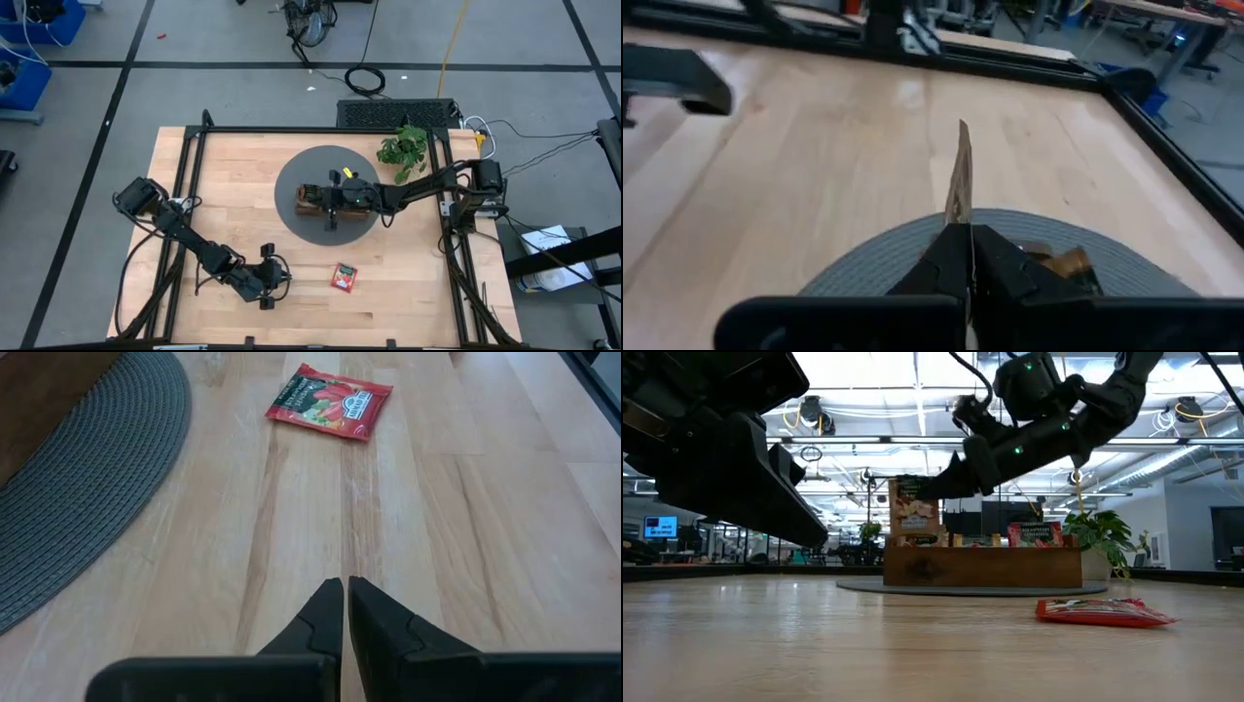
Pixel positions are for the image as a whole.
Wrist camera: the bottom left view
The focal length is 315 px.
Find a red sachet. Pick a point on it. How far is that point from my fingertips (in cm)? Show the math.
Where the fingertips would meet: pixel (342, 584), depth ≈ 11.0 cm
Red sachet: pixel (330, 400), depth ≈ 22.9 cm
Forward = object depth - fingertip depth = 22.9 - 11.0 = 11.9 cm
Right of the fingertips ≈ 0.2 cm
Down from the fingertips ≈ -11.3 cm
Straight-line distance = √(forward² + right² + down²) = √(11.9² + 0.2² + (-11.3)²) = 16.4 cm
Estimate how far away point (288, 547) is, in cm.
16.7
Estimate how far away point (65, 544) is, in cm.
16.9
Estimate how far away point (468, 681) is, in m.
0.038
